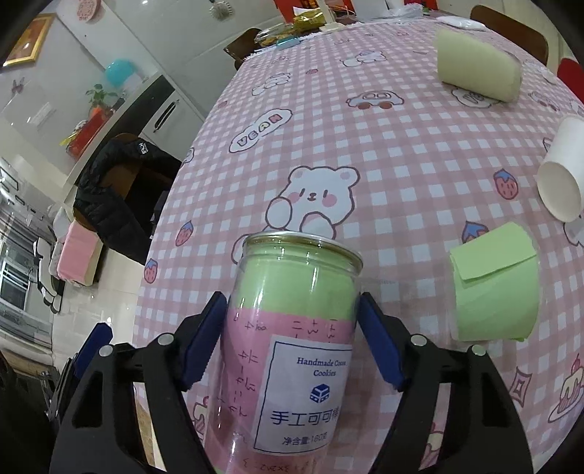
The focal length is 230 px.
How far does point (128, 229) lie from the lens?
0.650 m

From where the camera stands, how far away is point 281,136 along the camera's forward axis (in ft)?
0.804

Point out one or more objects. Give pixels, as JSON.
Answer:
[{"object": "clear plastic cup", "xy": [292, 327]}, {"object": "white paper cup", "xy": [561, 175]}, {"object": "pale green cup", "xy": [478, 71]}, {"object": "green paper-wrapped cup", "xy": [493, 284]}]

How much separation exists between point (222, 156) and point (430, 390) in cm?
31.0

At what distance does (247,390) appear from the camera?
7.7 cm

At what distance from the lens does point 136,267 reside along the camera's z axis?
1486mm

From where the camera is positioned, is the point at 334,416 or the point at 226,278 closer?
the point at 334,416

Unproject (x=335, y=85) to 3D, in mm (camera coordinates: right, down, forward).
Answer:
(64, -217, 262)

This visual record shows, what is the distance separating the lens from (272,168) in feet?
0.737

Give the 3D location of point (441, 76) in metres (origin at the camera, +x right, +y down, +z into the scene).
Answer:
(0.181, -0.194, 0.170)

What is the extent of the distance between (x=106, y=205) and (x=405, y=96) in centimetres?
86.9

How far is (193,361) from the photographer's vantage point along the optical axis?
0.230ft

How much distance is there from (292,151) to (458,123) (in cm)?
18.3

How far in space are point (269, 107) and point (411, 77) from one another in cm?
21.1

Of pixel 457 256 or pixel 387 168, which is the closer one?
pixel 457 256

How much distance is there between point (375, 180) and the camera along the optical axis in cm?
17.1

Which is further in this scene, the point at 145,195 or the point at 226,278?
the point at 145,195

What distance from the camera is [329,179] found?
7.46 inches
